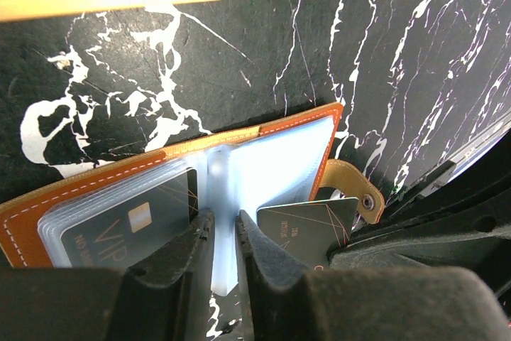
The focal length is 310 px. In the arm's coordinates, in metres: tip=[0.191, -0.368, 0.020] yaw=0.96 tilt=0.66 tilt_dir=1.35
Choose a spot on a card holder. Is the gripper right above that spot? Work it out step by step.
Card holder: pixel (24, 220)
Spot straight below the gripper: (222, 209)
Offset right in the image ~ -0.074 m
Offset up in the image ~ 0.036 m (as if seen from straight overhead; perspective puts the point's pixel below the landing spot)
Image right, in the arm's axes = (cos(yaw), sin(yaw)) = (cos(0.96), sin(0.96)) = (0.574, 0.819)
Image up, in the arm's axes = (-sin(yaw), cos(yaw)) = (-0.819, 0.574)
Move = offset right * image right + offset up * image up = -0.074 * (0.574, 0.819) + 0.036 * (-0.819, 0.574) = (-0.072, -0.040) m
Goal = tip + move = (0.191, -0.368) + (-0.072, -0.040) = (0.119, -0.408) m
Distance to move = sqrt((-0.072)**2 + (-0.040)**2) = 0.082 m
Lined up (within 0.02 m)? 0.082 >= 0.02, so no
